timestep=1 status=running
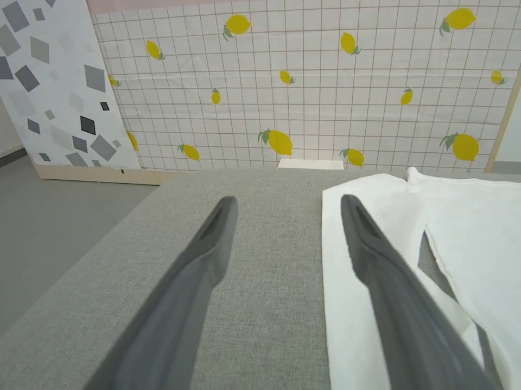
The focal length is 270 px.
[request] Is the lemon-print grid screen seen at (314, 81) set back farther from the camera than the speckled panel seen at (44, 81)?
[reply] nope
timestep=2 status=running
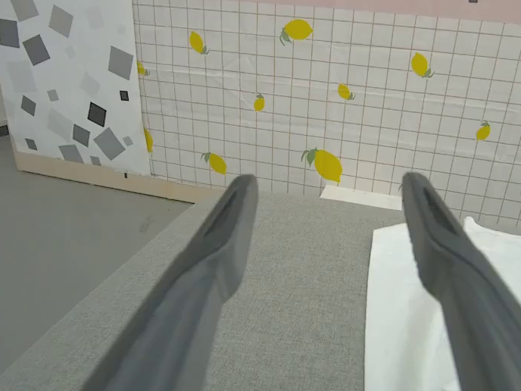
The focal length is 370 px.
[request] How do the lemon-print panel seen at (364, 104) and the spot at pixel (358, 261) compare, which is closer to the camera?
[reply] the spot at pixel (358, 261)
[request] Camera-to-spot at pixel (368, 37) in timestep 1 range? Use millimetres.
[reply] 679 mm
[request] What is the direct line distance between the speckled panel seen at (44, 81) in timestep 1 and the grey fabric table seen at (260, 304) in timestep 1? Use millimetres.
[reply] 1192 mm
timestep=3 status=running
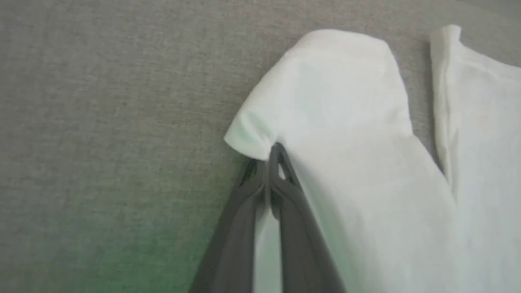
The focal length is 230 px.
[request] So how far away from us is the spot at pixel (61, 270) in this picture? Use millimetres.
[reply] 89 mm
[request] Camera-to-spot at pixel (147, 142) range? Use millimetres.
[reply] 98 mm
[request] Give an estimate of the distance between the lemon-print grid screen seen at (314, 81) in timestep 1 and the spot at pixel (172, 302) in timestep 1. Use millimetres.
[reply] 812 mm
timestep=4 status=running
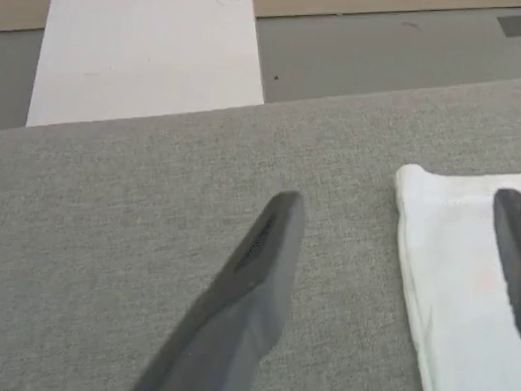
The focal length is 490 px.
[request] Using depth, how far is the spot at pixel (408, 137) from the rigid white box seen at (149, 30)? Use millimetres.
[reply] 420 mm
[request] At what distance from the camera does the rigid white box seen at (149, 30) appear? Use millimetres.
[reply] 565 mm
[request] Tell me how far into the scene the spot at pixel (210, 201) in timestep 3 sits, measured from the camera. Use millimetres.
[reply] 100 mm
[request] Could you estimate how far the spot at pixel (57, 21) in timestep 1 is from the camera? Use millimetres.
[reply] 840 mm
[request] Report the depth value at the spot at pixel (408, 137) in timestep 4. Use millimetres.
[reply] 221 mm
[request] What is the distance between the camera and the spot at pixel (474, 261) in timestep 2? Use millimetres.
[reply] 83 mm
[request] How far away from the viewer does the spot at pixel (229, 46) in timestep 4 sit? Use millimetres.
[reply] 547 mm
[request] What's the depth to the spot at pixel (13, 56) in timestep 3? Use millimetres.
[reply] 92 mm
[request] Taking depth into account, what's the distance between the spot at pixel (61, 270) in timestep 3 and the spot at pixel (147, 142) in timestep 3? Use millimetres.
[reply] 58 mm
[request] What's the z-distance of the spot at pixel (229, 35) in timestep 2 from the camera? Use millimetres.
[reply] 959 mm
